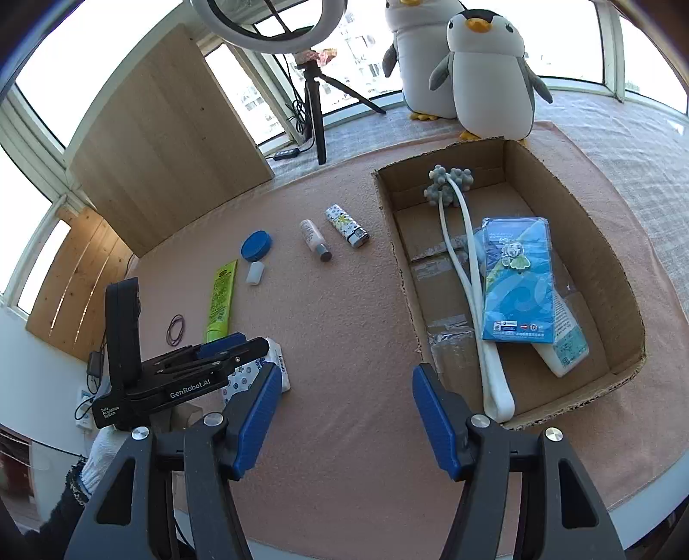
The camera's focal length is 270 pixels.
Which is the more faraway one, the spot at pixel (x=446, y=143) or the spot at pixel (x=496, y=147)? spot at pixel (x=446, y=143)
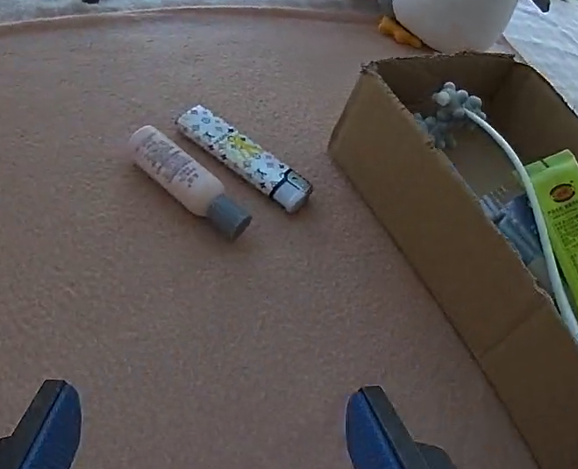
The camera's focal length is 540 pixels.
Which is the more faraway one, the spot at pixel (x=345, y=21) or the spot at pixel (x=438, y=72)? spot at pixel (x=345, y=21)
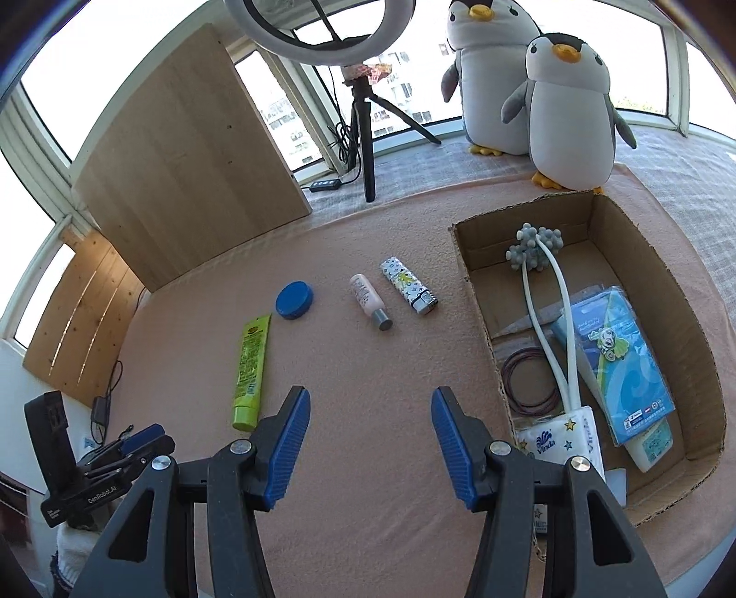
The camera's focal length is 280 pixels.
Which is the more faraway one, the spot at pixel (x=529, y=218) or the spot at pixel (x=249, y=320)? spot at pixel (x=249, y=320)
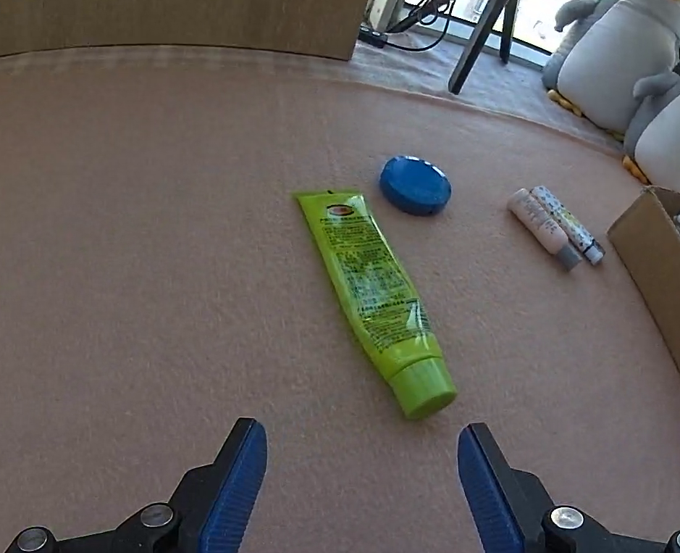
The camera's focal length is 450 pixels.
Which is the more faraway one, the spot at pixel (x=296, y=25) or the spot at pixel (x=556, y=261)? spot at pixel (x=296, y=25)
